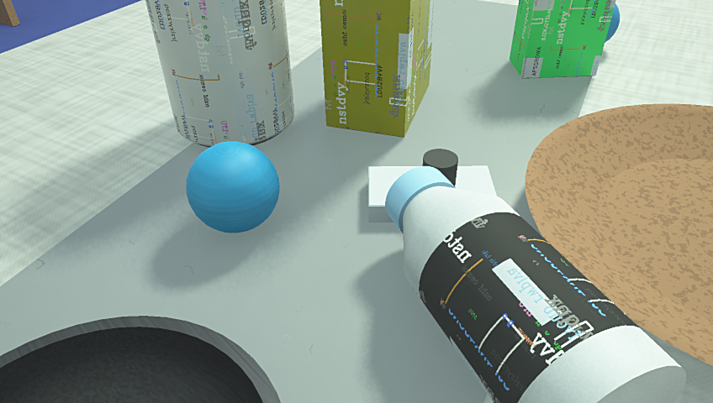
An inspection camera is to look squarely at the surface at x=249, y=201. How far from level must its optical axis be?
roughly 14°
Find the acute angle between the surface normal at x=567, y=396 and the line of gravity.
roughly 43°
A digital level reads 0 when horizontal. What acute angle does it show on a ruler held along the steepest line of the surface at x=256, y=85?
roughly 90°
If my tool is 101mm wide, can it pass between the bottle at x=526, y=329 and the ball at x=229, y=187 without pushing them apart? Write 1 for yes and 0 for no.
0
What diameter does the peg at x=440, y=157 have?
roughly 17mm
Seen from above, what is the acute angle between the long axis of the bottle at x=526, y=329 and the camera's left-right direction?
roughly 67°
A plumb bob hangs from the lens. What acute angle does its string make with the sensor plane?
roughly 38°
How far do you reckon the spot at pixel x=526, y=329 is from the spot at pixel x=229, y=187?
roughly 137mm
